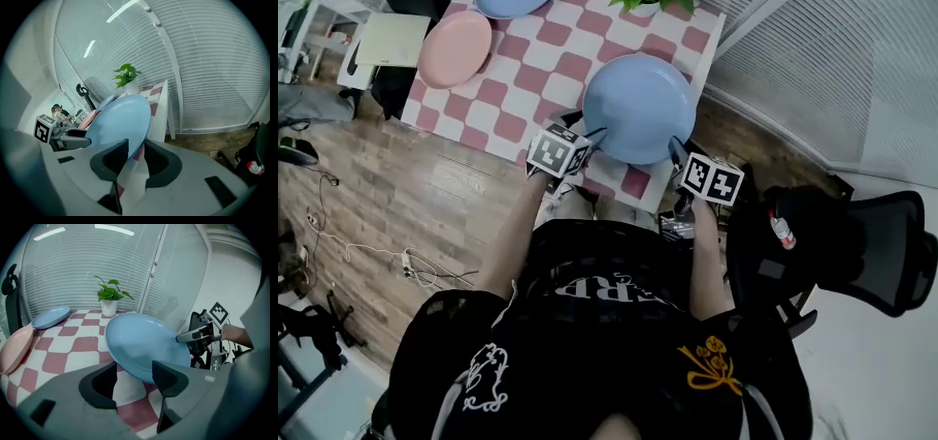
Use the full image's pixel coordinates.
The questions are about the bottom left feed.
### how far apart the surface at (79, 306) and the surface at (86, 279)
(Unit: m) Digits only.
0.195

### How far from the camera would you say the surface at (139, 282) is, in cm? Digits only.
42.8

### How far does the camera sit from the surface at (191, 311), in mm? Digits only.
955

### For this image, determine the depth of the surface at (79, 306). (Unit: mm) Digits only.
360

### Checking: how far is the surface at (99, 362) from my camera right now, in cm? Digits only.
14.0

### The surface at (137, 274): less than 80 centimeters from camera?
yes

